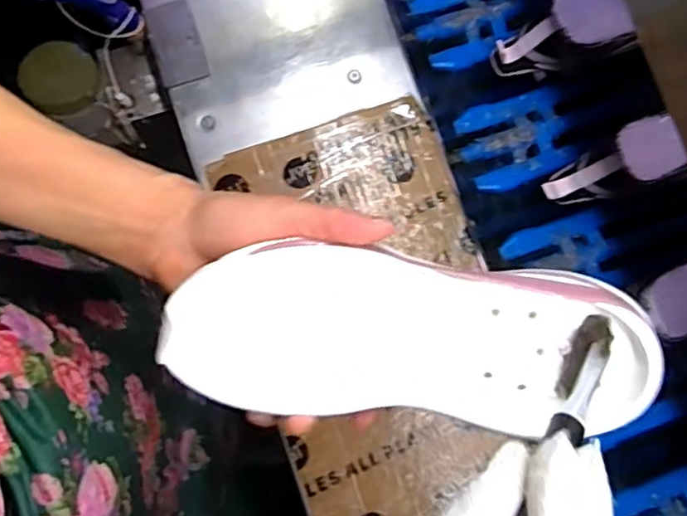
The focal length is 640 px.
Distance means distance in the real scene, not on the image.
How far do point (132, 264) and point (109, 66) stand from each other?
16.15 inches

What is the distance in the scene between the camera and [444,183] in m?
0.62

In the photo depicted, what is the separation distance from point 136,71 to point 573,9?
1.458 ft

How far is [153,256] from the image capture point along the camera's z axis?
34.2 centimetres

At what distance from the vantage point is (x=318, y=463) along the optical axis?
607 mm

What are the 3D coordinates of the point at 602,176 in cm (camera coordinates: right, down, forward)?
(23.6, -7.4, 57.3)

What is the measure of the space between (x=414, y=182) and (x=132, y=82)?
1.038 ft

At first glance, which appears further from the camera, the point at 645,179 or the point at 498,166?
the point at 498,166

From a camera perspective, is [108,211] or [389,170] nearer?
[108,211]

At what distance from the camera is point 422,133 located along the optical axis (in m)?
0.63

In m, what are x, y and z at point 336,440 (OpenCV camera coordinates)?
(-0.006, 0.170, 0.612)

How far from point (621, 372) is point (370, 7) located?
1.558ft

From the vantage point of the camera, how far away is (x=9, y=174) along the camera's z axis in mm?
327

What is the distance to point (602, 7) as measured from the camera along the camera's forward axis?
0.60m

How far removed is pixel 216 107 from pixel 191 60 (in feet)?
0.17

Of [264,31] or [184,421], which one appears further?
[264,31]

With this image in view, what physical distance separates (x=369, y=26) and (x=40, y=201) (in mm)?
413

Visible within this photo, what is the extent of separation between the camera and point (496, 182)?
2.177 feet

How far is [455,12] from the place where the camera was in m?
0.67

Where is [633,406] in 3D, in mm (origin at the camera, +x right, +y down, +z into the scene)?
(135, 69, 297)

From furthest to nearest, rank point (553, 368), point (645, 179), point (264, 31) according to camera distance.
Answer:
point (264, 31) → point (645, 179) → point (553, 368)

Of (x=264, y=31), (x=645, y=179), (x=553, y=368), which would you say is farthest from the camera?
(x=264, y=31)

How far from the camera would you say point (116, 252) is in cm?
34.7
